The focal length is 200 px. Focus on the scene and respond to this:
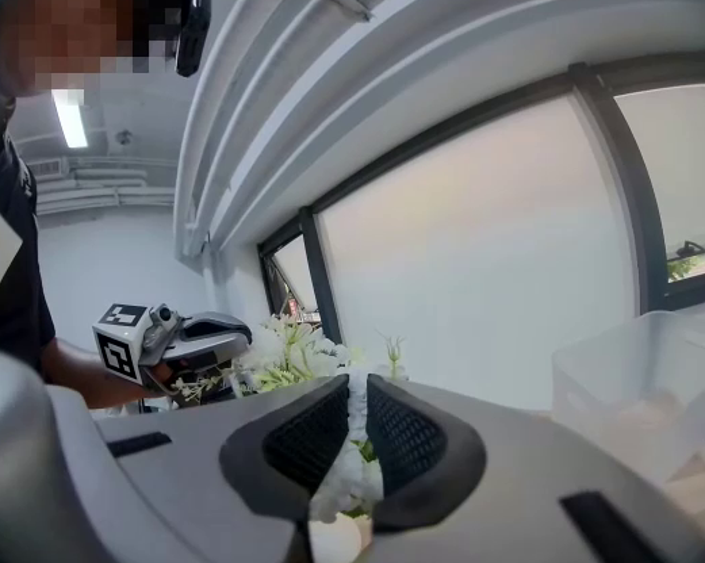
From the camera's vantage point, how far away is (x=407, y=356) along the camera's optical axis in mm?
1045

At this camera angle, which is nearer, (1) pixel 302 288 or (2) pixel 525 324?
(2) pixel 525 324

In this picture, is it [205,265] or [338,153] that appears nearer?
[338,153]

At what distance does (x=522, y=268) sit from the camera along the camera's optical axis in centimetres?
62.2

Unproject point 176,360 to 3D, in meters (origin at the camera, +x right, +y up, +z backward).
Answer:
(-0.204, -0.093, -0.190)

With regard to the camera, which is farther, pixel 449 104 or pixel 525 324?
pixel 525 324

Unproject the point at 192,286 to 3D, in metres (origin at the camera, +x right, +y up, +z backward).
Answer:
(-1.823, -0.069, -2.024)

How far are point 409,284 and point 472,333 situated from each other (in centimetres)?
36.4

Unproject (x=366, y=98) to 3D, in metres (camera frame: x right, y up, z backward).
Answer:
(0.042, 0.639, -0.564)

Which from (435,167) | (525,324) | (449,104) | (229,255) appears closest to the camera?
(449,104)

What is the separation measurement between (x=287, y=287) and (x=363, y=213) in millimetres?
1080

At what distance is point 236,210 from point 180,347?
152.0 centimetres

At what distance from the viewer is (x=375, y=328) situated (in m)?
1.161

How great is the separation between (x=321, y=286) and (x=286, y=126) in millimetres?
911

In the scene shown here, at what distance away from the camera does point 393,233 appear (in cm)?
96.7

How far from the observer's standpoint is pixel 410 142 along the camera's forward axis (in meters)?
0.755

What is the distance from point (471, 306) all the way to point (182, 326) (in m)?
0.910

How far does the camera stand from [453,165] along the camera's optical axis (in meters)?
0.706

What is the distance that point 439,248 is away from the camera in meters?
0.833

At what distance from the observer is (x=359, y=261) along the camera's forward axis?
45.24 inches

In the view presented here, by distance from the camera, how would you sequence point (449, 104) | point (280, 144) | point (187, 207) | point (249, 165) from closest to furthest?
point (449, 104) → point (280, 144) → point (249, 165) → point (187, 207)

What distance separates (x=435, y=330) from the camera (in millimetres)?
914

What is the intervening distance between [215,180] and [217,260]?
1.363m
